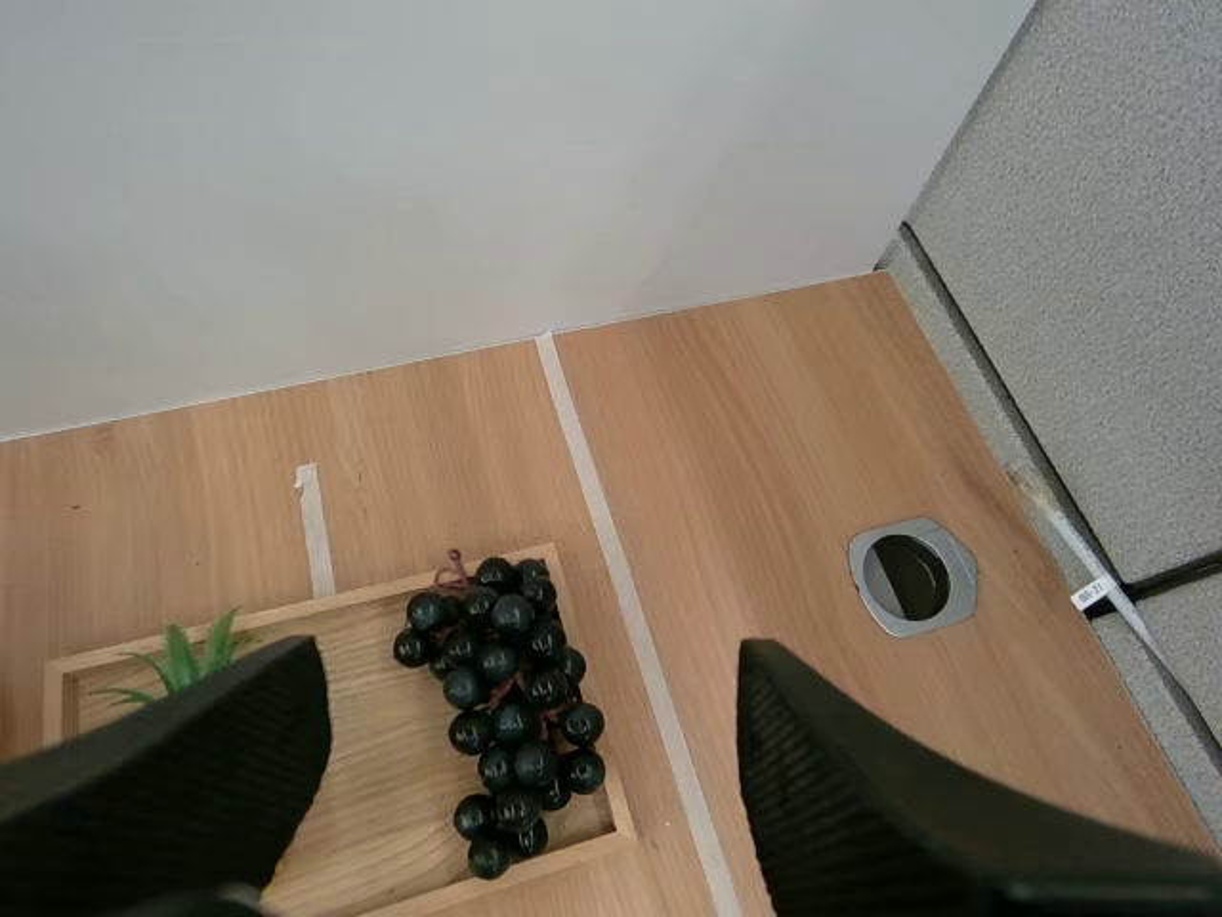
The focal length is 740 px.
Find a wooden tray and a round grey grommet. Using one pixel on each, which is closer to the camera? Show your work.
Wooden tray: pixel (379, 851), depth ~ 36.1 cm
Round grey grommet: pixel (913, 572), depth ~ 46.4 cm
Compare the depths: 36.1 < 46.4
Answer: wooden tray
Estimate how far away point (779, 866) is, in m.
0.091
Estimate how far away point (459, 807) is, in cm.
35.4
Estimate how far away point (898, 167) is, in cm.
46.1
